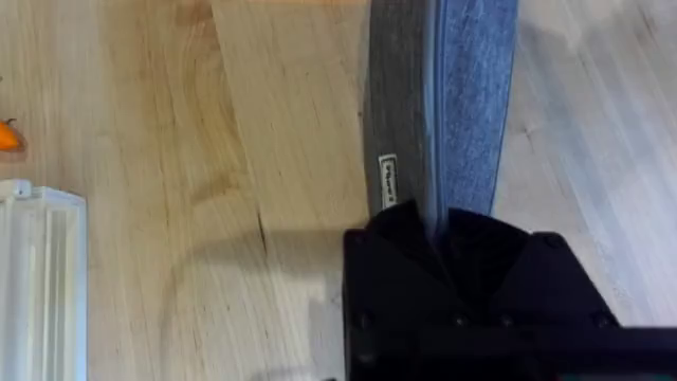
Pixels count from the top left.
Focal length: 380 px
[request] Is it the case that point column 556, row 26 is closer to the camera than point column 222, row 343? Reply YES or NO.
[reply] NO.
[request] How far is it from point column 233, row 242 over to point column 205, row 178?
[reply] Approx. 54 mm.
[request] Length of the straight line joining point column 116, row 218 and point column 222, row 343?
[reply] Approx. 121 mm.
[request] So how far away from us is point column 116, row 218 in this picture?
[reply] Approx. 285 mm.
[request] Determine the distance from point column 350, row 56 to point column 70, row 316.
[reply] Approx. 276 mm.
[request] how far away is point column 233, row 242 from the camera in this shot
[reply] Approx. 278 mm.
